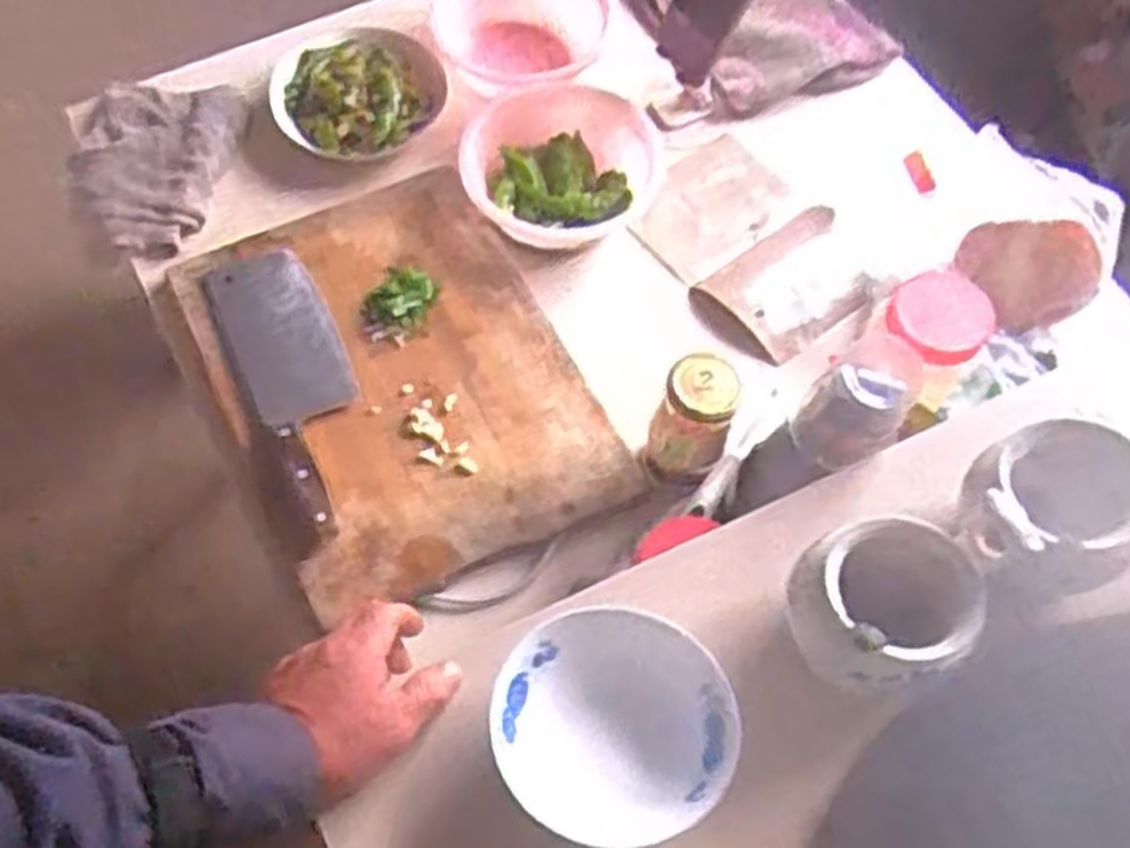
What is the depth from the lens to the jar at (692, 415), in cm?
81.1
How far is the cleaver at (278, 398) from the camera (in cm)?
89.3
